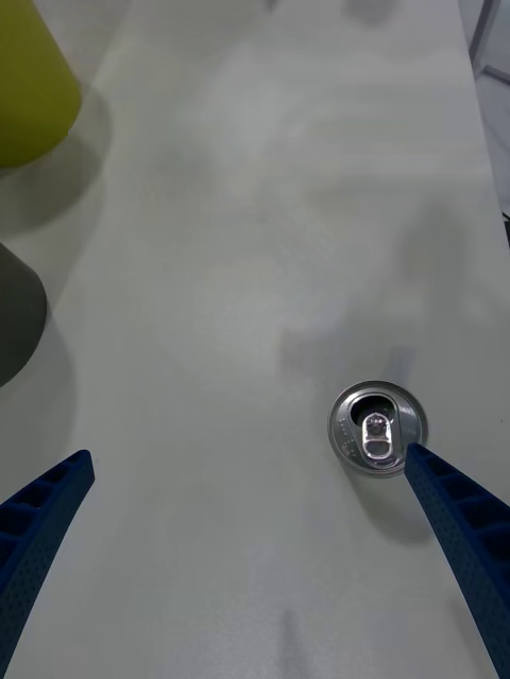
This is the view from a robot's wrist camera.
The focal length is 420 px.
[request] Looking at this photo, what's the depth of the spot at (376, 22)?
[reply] ~43.9 cm
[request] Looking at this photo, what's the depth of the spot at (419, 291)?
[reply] ~34.3 cm
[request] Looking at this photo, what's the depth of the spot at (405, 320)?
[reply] ~33.7 cm
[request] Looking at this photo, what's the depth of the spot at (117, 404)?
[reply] ~37.0 cm
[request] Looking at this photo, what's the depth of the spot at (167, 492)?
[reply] ~33.7 cm
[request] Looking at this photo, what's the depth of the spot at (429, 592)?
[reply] ~27.8 cm
